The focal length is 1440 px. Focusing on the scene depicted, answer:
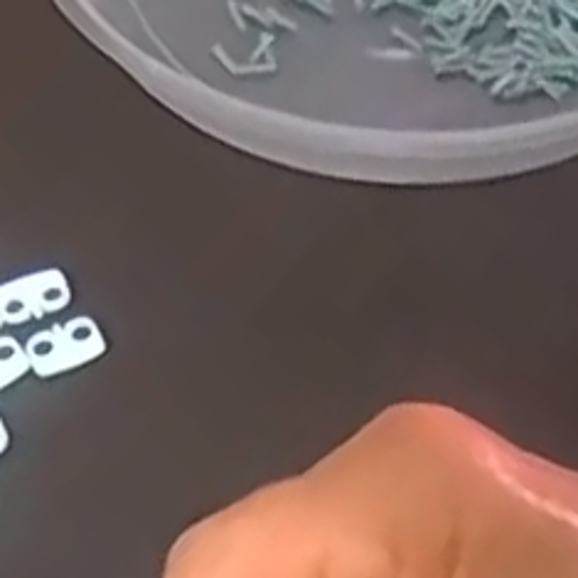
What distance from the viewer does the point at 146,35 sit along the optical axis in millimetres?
439

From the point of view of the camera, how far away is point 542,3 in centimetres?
43.7

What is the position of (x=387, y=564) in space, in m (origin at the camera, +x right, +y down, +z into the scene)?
(0.016, 0.044, 0.235)

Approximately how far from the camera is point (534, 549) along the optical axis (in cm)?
23.3

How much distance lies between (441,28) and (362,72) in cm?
3.1

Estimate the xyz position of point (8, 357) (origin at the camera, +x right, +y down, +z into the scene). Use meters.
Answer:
(-0.071, 0.017, 0.375)

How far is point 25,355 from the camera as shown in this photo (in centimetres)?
37.5

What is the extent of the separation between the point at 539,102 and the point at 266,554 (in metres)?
0.21

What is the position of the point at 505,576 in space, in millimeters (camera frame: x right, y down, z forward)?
(35, 46, 233)

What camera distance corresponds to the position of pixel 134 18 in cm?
44.2

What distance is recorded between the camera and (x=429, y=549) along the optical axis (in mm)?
234

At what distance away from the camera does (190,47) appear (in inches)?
17.09

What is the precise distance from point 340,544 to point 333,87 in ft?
0.69

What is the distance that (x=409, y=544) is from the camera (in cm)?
23.5

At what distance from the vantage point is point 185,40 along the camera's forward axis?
435mm
